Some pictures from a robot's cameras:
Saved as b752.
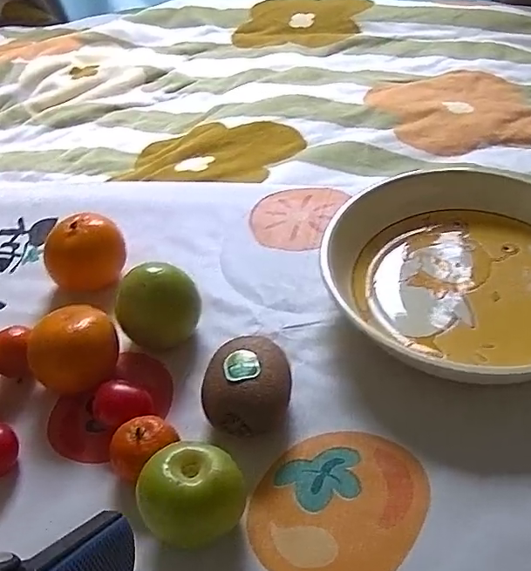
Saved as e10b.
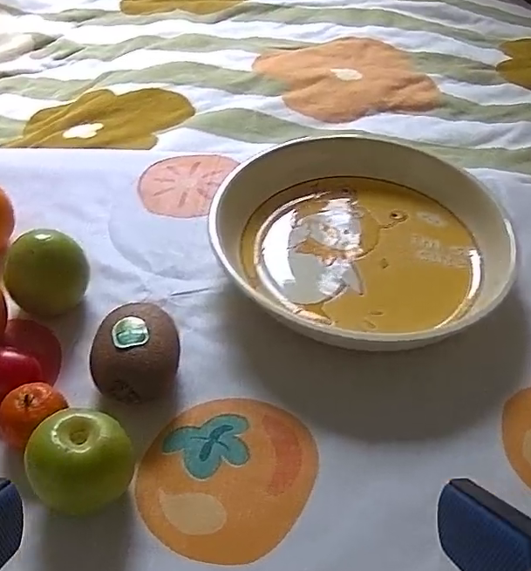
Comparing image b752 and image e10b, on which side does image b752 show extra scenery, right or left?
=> left
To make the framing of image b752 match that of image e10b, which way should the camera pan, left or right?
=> right
